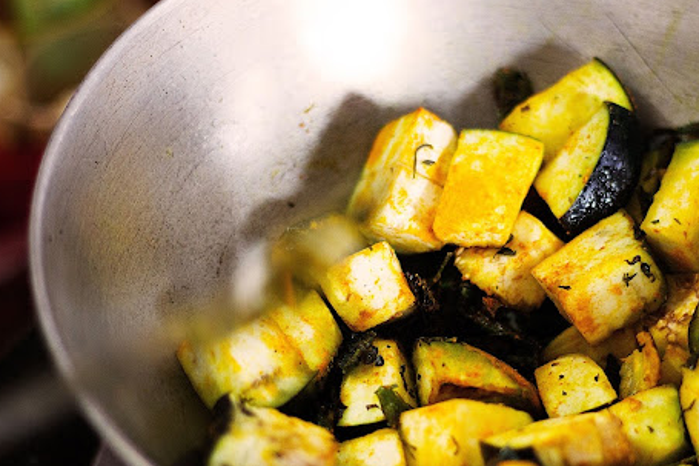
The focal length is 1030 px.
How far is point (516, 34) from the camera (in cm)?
27.9
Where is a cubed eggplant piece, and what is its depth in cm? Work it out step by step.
Position in the image: (404, 182)
Edges: (389, 243), (424, 109)
Apparent span = √((424 - 389)² + (243 - 109)²) = 138 px
Actual span ≈ 3.6 cm
Distance = focal length · actual span / apparent span = 1030 · 3.6 / 138 = 26.9 cm
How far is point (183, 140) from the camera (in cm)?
25.9
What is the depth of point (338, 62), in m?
0.278
